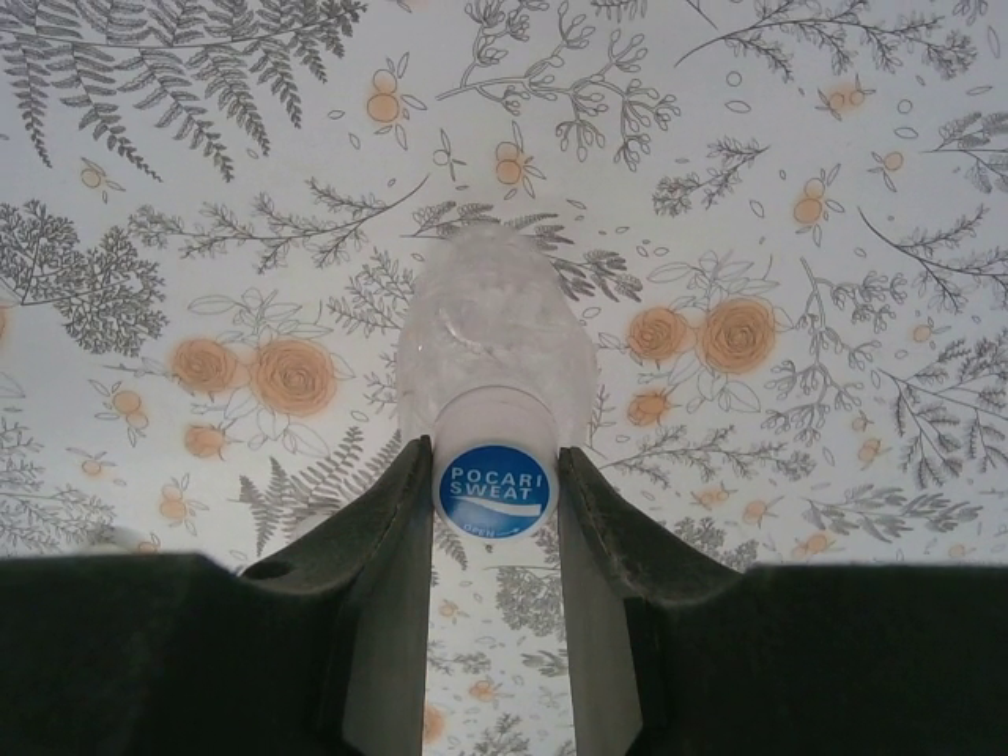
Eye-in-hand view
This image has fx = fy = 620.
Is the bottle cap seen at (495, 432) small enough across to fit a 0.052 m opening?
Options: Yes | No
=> Yes
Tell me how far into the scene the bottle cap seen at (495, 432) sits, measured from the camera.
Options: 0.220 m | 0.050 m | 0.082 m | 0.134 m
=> 0.134 m
